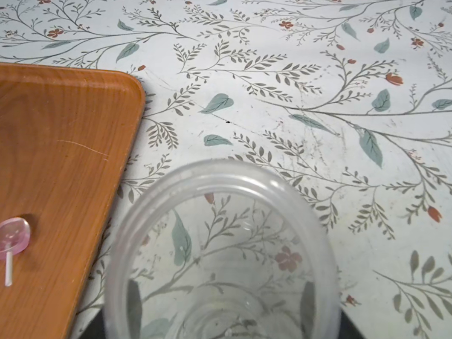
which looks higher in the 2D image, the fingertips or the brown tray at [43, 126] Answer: the brown tray at [43, 126]
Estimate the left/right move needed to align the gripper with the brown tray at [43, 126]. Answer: 0.147 m left
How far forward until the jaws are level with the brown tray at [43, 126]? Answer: about 0.145 m
